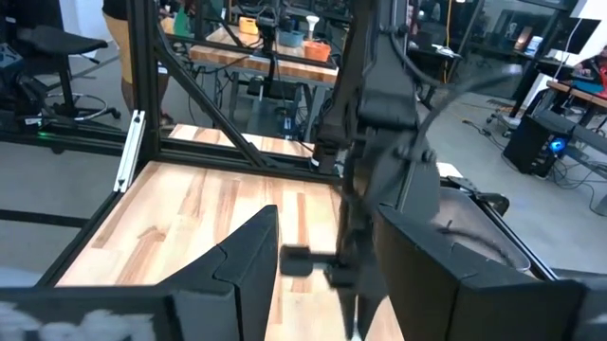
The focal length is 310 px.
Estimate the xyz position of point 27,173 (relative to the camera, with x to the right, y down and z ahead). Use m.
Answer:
(-1.416, 0.021, 1.579)

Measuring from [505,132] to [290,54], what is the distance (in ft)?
12.527

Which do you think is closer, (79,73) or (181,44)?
(181,44)

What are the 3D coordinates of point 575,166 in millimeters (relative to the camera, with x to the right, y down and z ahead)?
(2968, -39, 3329)

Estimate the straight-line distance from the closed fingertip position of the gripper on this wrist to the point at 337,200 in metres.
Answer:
0.523

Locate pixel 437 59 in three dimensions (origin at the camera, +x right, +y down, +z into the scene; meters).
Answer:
(2.007, -1.639, 4.560)

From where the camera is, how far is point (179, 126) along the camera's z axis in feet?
2.484

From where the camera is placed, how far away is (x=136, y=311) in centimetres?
3.6

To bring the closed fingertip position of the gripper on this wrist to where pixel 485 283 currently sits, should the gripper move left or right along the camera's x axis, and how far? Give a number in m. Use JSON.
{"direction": "right", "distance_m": 0.024}

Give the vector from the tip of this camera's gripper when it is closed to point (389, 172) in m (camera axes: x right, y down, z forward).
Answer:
(0.058, -0.016, 0.136)

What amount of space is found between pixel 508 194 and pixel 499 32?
9.262ft

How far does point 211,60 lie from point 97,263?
4.292 feet

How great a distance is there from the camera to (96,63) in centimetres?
309.7

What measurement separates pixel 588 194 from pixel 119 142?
13.356 feet

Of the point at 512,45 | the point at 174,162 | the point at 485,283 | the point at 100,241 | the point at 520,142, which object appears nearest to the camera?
the point at 485,283

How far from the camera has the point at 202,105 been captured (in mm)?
565

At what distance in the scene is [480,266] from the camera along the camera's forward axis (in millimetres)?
66

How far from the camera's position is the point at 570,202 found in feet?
9.378

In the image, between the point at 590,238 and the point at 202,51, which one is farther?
the point at 590,238

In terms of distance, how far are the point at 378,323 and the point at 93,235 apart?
1.348 ft

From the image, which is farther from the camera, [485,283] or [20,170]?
[20,170]

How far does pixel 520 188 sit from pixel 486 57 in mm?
2475

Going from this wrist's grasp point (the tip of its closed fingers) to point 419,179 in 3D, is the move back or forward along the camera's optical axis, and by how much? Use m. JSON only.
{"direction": "forward", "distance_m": 0.137}

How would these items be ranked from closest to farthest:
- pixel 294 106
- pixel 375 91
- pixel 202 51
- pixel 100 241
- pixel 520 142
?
pixel 375 91 → pixel 100 241 → pixel 202 51 → pixel 294 106 → pixel 520 142

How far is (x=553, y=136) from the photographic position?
2.961 metres

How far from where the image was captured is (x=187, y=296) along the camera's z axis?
0.129 ft

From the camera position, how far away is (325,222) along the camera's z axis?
56.0 cm
